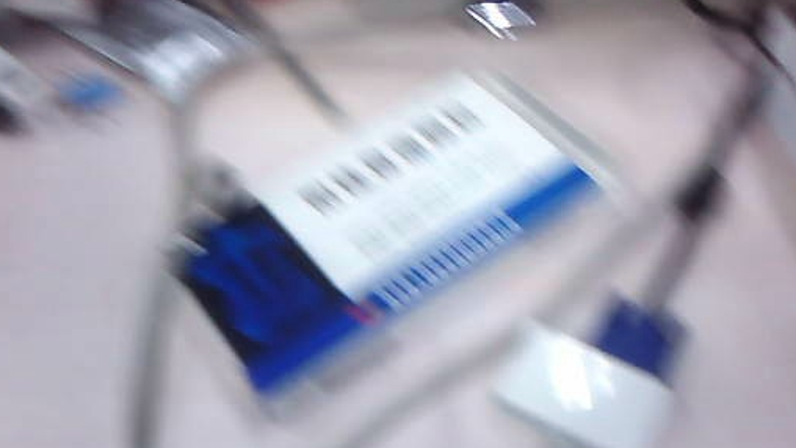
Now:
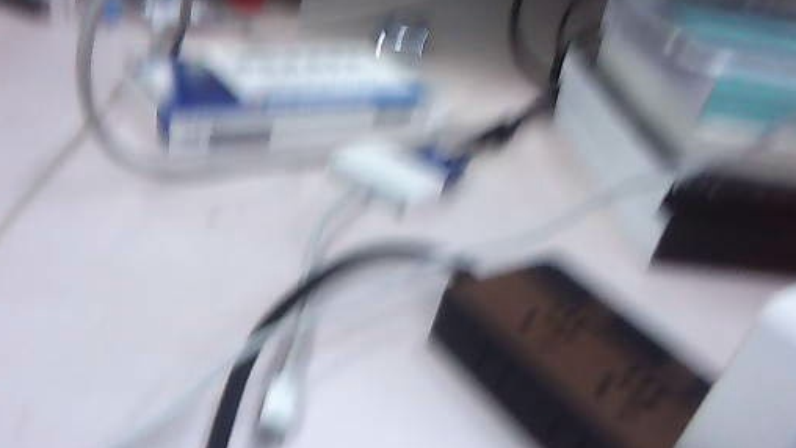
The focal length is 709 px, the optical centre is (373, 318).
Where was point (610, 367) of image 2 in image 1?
out of view
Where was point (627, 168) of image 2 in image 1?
out of view
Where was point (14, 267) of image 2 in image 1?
out of view
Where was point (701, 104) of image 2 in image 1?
out of view
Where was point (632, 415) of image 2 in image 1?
out of view
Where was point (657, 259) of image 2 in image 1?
out of view
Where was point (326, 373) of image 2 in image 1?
out of view
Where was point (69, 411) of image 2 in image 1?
out of view
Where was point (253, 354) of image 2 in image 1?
out of view
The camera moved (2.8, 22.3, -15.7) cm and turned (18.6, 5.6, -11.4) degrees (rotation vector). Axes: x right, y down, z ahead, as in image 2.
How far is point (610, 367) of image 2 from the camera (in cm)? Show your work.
Same point in image 1: out of view, so can't triangulate
Depth ≈ 28.3 cm
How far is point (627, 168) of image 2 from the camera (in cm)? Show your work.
Same point in image 1: out of view, so can't triangulate
Depth ≈ 44.0 cm
